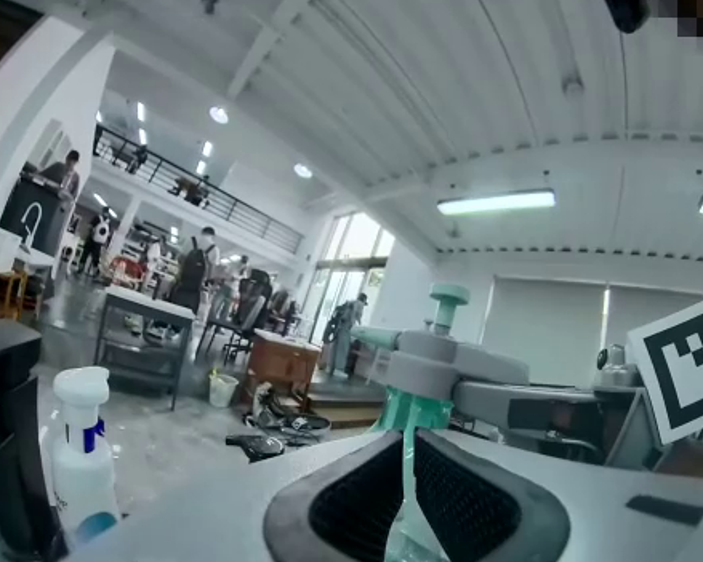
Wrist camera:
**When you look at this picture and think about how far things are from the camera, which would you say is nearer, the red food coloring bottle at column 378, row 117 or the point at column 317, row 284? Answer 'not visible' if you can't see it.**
not visible

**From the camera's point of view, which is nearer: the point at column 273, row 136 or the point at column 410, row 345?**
the point at column 410, row 345

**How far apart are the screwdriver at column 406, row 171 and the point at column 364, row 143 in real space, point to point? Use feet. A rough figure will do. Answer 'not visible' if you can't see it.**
not visible

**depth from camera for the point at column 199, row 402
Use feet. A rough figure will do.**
approx. 6 feet

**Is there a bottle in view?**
yes

